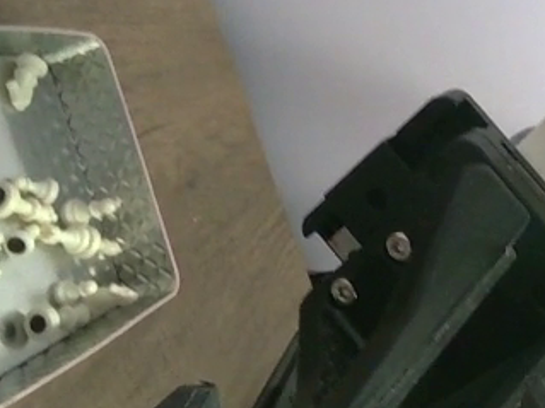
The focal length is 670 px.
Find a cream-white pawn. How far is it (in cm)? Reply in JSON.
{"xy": [29, 69], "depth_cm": 39.8}
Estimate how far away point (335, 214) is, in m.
0.195
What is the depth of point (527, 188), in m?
0.164
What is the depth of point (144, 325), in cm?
46.6
